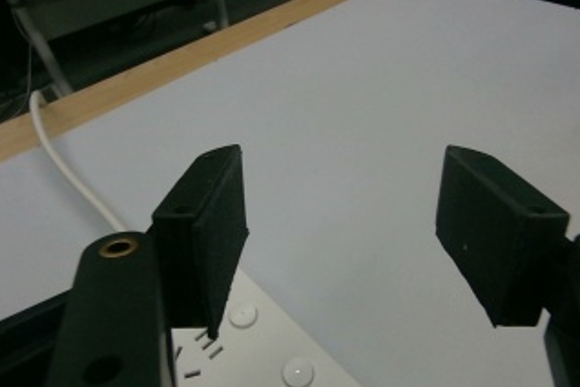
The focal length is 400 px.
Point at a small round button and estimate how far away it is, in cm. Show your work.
Pixel: (298, 369)
Edges: (287, 384), (310, 361)
Apparent size = √((310 − 287)² + (384 − 361)²) = 33 px
Real size ≈ 1.5 cm
Distance from the camera = focal length × real size ÷ apparent size = 400 × 1.5 ÷ 33 = 18.2 cm
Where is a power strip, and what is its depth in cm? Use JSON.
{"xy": [263, 371], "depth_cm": 19.0}
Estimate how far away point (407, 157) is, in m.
0.339
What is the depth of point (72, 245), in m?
0.287
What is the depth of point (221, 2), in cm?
190.3
